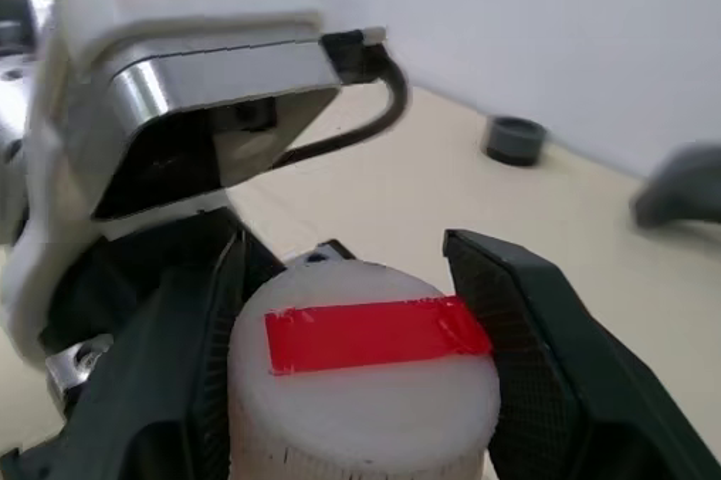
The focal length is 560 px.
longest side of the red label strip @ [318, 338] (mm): 30
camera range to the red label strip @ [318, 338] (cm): 8
